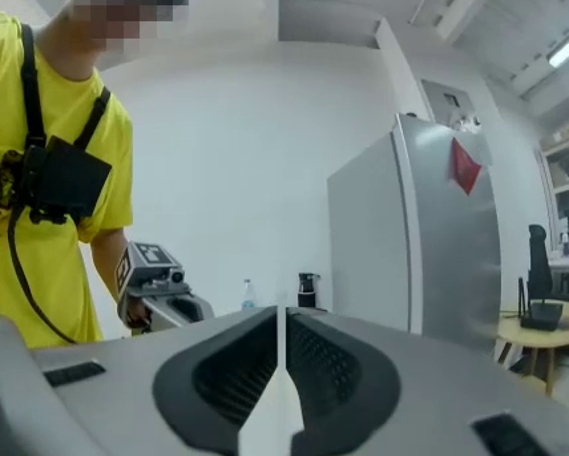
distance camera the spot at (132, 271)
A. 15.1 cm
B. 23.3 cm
B

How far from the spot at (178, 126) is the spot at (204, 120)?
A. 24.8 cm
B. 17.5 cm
B

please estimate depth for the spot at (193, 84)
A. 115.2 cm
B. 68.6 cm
A

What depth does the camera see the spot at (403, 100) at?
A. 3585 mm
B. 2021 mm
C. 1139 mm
C

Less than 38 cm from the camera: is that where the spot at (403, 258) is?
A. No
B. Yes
A

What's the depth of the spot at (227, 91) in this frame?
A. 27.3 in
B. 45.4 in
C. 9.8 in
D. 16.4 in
B

